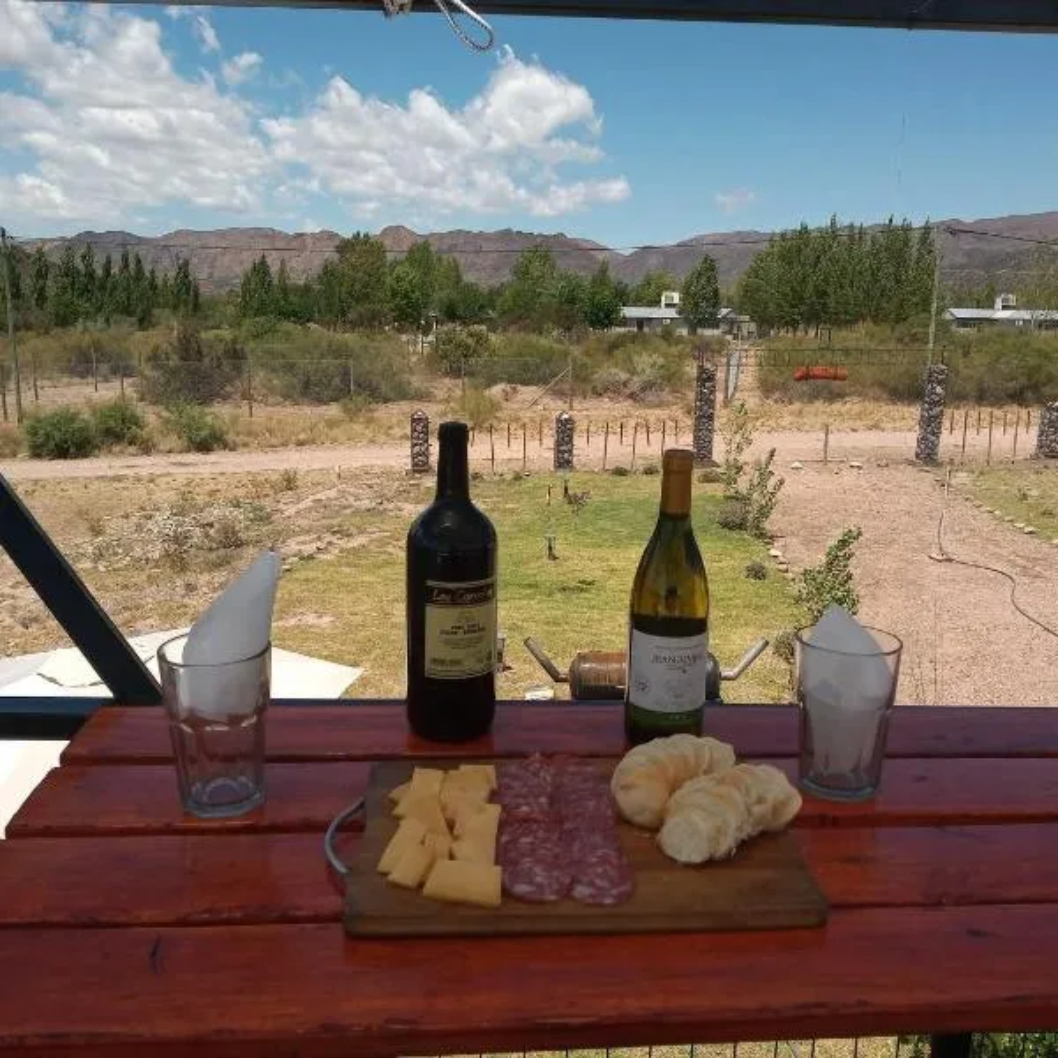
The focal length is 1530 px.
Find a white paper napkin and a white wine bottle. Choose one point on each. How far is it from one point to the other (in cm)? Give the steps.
White paper napkin: pixel (843, 690), depth ≈ 142.3 cm
White wine bottle: pixel (667, 618), depth ≈ 151.6 cm
Offset in the image plane ≈ 16.7 cm
Depth offset = 151.6 - 142.3 = 9.3 cm
Straight-line distance = √(offset in the image plane² + depth offset²) = √(16.7² + 9.3²) = 19.1 cm
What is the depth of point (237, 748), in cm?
139.0
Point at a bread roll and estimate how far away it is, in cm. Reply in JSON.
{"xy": [725, 812], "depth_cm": 129.4}
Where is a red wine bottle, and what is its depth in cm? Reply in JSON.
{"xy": [450, 607], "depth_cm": 145.0}
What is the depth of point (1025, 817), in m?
1.412
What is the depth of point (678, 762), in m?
1.351
